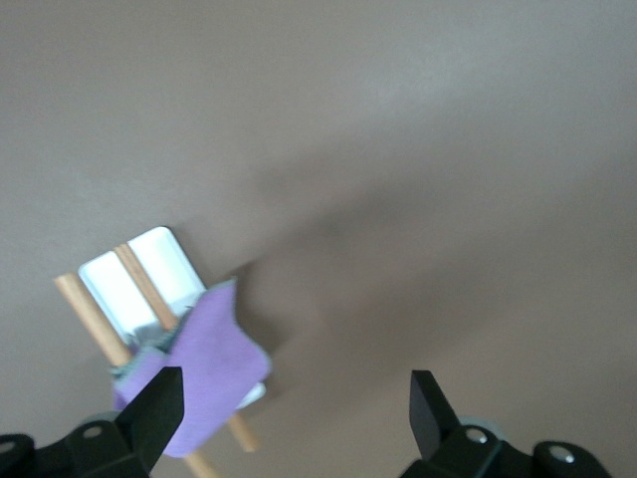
### how far away is the spot at pixel (554, 357) from the camera in this shot
In cm, please.
58.1

### how far is it the spot at pixel (162, 183) to the spot at pixel (558, 131)
In cm, please.
52.9

### Check whether the distance from the camera to the spot at pixel (321, 401) exceeds 27 centimetres. Write 1 for yes and 0 for no.
1

### Give me the depth of the spot at pixel (342, 119). In cm, please.
46.6

### Now find how far the spot at pixel (27, 376) is from the spot at pixel (321, 401). In cm, please.
33.9

### Depth of the spot at pixel (475, 291) from the viewer? In cm, please.
53.6

### How far does the camera sit from the spot at pixel (27, 376)? In cm, please.
42.0

